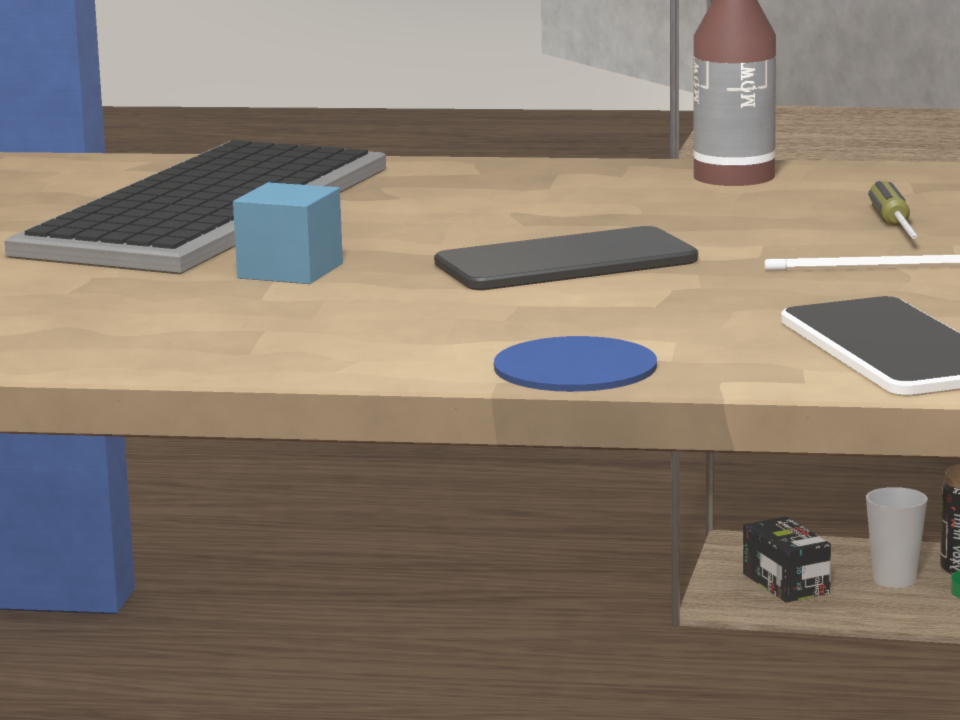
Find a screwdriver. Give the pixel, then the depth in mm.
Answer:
(891, 205), 1715 mm

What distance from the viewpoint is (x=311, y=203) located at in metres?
1.613

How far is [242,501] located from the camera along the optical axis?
380.6 centimetres

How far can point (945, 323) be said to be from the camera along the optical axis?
1509 mm

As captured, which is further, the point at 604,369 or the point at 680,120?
the point at 680,120

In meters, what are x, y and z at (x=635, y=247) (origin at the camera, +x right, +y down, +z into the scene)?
(0.098, -0.071, 1.656)

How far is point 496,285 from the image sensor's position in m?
1.600

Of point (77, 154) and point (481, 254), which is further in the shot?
point (77, 154)

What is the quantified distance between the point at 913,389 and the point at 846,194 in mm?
448

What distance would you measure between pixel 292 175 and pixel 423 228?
131 mm

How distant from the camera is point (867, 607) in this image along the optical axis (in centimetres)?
334.9

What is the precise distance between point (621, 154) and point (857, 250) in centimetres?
424.5

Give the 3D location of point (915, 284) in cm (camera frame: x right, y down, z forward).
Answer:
(26.4, -4.6, 158.9)

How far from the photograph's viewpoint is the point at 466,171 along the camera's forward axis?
1904 mm

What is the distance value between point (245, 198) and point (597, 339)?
0.272 metres

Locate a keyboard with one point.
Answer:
(185,207)

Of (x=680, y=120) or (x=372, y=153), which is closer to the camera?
(x=372, y=153)

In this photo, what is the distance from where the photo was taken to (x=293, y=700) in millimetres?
3144

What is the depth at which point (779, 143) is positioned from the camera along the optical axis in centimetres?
321.3
